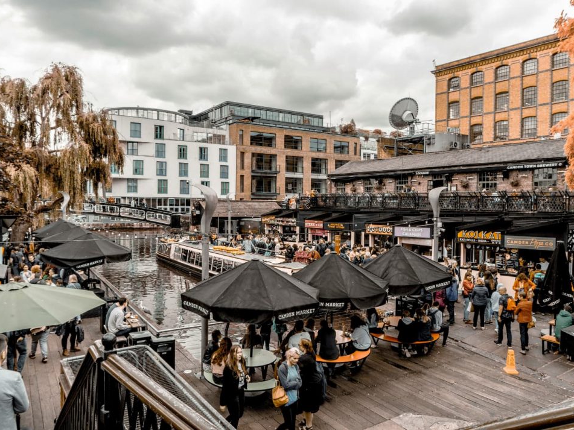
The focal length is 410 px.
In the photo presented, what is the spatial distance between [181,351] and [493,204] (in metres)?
19.5

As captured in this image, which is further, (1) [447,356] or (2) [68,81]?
(2) [68,81]

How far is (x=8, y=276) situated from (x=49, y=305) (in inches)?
470

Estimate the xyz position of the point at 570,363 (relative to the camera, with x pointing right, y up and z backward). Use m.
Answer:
(7.54, -3.97, -10.73)

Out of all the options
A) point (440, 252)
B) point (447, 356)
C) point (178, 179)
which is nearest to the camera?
point (447, 356)

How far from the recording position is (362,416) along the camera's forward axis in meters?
8.05

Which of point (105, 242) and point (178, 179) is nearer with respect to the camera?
point (105, 242)

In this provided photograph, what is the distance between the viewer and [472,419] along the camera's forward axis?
25.5 feet

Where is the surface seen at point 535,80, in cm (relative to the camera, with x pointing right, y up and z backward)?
(2467, 1335, -4002)

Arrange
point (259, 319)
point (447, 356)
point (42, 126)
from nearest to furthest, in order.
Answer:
point (259, 319) < point (447, 356) < point (42, 126)

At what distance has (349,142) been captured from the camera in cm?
7144

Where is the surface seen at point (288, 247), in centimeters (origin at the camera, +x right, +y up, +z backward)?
(13, -225, -2814)

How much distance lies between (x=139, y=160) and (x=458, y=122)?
1663 inches

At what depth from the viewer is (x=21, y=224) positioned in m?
20.6

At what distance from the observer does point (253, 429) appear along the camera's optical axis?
7579mm

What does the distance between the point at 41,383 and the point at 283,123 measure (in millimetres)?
63061

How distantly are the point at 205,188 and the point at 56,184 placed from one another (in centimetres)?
1551

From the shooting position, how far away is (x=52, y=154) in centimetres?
2151

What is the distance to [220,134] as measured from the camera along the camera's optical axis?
65.1 metres

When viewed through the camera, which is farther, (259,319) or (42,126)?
(42,126)

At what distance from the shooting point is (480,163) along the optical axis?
26.7 meters

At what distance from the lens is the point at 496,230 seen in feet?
66.2

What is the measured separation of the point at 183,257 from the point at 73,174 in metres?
11.8
